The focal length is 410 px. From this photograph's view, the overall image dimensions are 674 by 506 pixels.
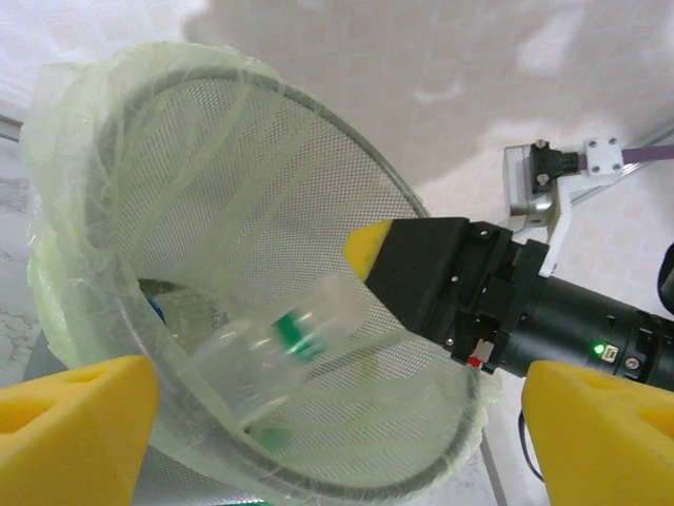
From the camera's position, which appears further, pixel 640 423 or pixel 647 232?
pixel 647 232

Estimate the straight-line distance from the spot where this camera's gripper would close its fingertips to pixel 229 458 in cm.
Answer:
7.2

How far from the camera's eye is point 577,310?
0.190 metres

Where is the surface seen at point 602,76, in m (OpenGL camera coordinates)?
(0.351, 0.229, -0.535)

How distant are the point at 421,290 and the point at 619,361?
0.091 meters

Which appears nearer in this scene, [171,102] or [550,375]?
[550,375]

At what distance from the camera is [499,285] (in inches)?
7.38

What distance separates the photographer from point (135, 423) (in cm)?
8.7

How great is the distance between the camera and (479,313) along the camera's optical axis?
0.634 ft

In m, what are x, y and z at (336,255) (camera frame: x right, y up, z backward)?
(0.001, -0.004, -0.386)

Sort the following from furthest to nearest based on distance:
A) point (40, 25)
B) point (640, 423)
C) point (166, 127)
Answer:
point (40, 25) → point (166, 127) → point (640, 423)

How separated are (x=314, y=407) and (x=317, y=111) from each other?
0.798 feet

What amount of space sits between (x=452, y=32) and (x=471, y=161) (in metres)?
0.242

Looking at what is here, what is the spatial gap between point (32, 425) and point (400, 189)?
0.308 meters

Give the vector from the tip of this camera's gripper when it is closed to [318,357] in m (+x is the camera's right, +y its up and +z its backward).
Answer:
(-0.017, -0.072, -0.300)

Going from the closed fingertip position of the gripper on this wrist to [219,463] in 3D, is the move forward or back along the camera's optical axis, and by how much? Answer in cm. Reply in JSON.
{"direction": "forward", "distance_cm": 4.6}

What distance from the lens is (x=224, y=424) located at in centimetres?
14.3

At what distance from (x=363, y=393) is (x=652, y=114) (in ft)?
2.076

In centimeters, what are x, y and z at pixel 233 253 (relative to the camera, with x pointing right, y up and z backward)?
(-10.3, -0.2, -41.7)

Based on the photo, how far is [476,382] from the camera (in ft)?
0.869

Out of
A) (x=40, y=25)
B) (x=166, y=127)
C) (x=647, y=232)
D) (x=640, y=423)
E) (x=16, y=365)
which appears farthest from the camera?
(x=647, y=232)

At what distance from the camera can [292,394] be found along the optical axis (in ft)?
1.259

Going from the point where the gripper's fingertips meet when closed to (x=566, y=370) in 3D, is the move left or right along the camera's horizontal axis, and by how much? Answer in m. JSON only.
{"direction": "right", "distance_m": 0.046}

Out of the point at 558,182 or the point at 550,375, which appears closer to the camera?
the point at 550,375

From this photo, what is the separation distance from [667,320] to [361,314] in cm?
22.9

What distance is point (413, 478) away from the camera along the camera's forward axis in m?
0.193

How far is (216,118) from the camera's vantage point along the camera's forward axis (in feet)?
0.890
